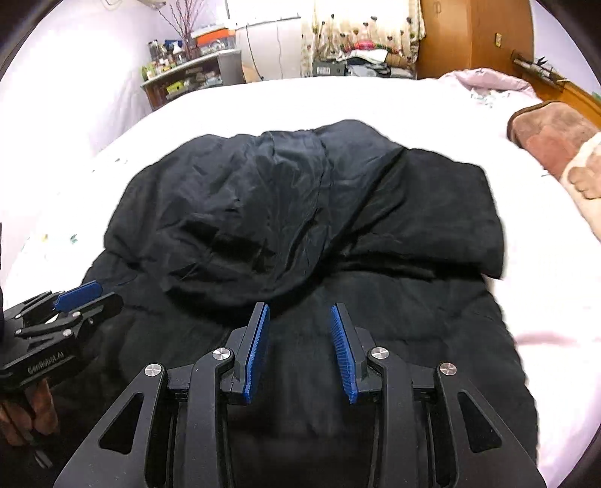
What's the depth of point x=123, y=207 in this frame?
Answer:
223 millimetres.
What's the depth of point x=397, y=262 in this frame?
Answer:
175 millimetres.
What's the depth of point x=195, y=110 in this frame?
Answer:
645 millimetres.
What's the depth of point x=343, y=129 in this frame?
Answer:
225 millimetres.
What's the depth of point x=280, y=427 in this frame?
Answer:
109 millimetres.
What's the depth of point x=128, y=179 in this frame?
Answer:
383 millimetres.
